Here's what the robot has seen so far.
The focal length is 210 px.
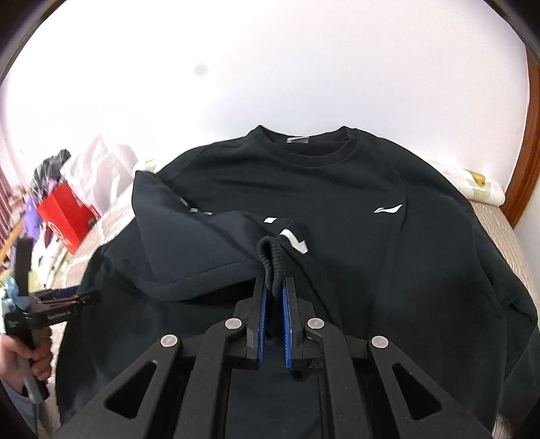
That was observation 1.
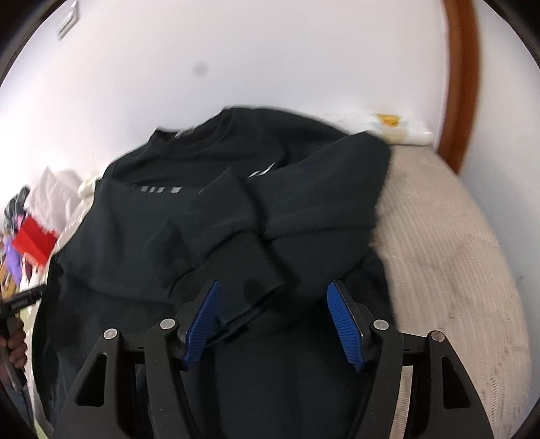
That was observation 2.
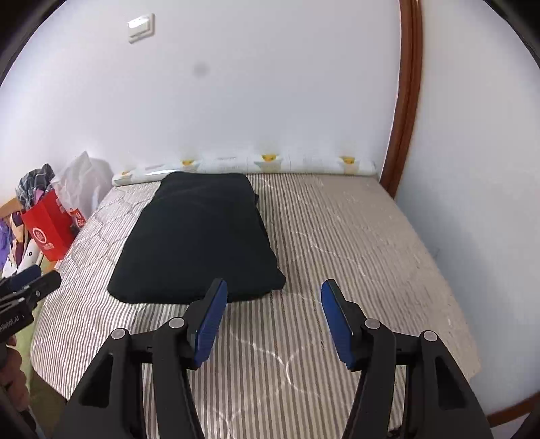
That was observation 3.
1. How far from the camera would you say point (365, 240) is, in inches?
15.4 inches
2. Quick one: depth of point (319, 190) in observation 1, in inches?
11.4 inches
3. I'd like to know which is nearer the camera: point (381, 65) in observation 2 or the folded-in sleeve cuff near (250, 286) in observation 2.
the folded-in sleeve cuff near (250, 286) in observation 2
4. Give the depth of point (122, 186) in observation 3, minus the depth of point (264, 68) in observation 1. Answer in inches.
11.1 inches
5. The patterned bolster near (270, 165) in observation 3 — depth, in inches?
22.4 inches
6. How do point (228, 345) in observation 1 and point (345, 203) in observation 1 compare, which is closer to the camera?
point (228, 345) in observation 1
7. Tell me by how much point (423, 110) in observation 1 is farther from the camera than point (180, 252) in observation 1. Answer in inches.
2.4 inches
